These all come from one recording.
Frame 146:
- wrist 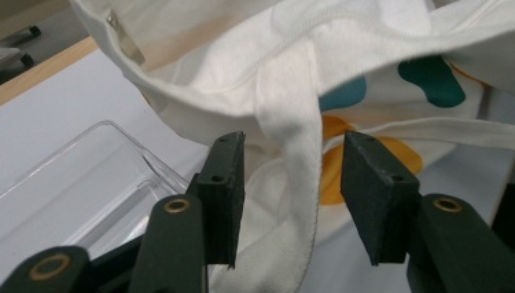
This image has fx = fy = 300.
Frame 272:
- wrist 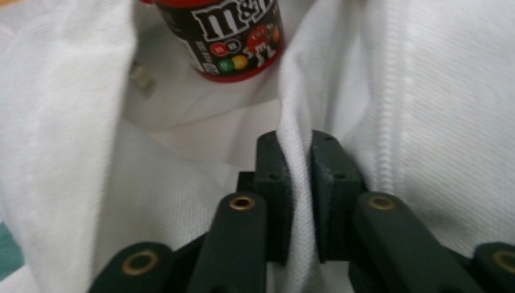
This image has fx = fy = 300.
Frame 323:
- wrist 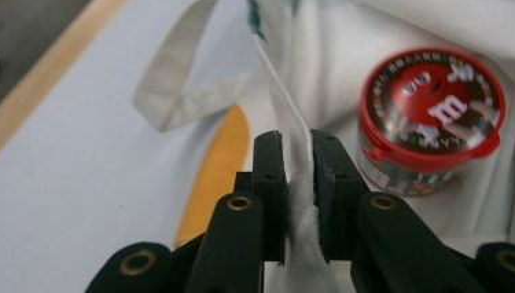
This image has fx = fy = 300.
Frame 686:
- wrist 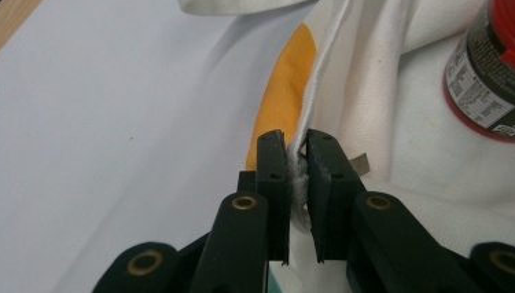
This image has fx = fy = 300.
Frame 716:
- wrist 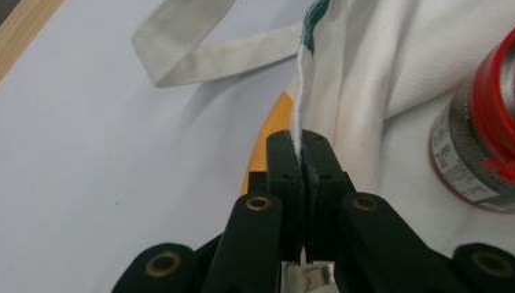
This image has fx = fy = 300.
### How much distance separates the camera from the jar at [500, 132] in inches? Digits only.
3.6

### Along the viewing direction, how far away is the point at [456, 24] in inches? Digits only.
6.0

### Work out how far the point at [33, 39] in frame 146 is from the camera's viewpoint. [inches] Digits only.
70.2

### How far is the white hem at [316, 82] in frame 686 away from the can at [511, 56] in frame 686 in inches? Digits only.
2.8

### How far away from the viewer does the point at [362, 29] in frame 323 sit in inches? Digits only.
8.3

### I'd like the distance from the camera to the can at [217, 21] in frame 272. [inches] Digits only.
5.7

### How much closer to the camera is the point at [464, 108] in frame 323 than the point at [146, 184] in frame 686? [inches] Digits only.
2.4

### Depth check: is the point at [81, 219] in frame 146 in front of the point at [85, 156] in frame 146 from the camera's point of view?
Yes

